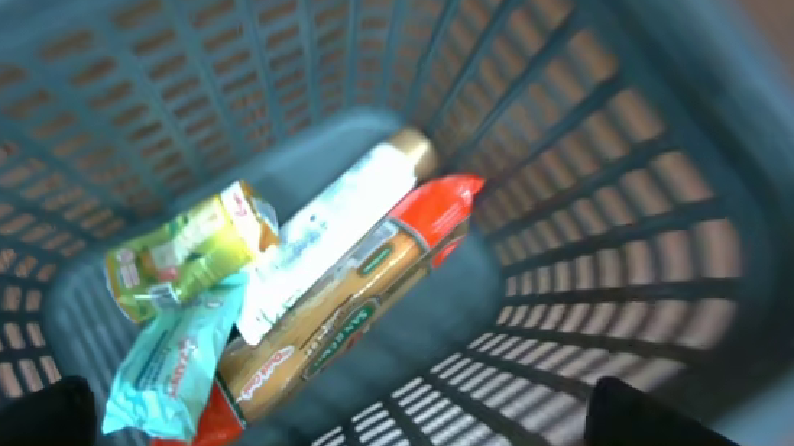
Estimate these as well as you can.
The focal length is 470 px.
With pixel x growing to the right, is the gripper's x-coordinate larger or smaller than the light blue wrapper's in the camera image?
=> larger
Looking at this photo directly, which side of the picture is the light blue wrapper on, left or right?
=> left
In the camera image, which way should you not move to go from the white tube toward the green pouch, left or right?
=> right
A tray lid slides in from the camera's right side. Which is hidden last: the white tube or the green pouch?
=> the green pouch
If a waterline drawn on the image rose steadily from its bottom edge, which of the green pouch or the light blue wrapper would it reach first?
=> the light blue wrapper
